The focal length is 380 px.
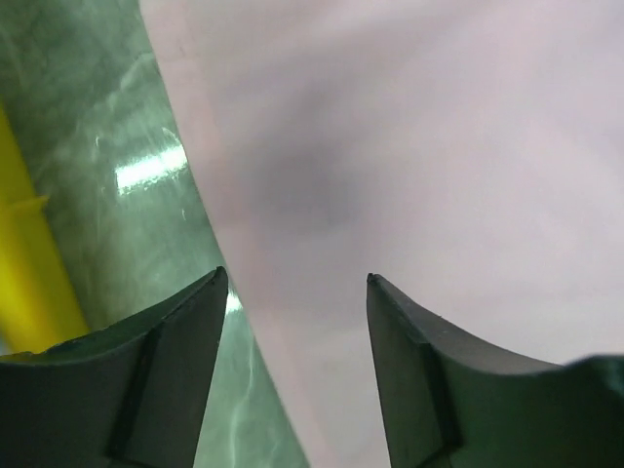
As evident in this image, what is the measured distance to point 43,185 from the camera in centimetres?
18.6

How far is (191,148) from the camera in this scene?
0.635 feet

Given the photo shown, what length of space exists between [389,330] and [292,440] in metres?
0.179

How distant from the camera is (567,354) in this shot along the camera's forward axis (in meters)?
0.270

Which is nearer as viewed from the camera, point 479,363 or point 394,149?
point 479,363

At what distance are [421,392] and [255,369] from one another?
0.171 m

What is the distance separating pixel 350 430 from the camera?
25.4 cm

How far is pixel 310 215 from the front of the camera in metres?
0.213

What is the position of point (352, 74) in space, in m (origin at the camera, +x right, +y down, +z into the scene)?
(0.022, -0.084, 0.198)

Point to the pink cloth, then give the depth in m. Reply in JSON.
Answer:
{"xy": [439, 146], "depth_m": 0.216}

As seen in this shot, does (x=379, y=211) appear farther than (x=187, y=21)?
Yes

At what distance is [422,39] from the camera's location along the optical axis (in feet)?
0.655

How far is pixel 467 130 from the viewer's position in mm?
216

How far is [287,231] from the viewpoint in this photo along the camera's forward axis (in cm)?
21.3

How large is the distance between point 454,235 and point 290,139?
0.115 meters

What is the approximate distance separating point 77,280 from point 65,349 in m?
0.147

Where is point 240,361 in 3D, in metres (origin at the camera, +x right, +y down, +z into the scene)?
(-0.042, 0.075, 0.227)

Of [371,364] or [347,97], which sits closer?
[347,97]
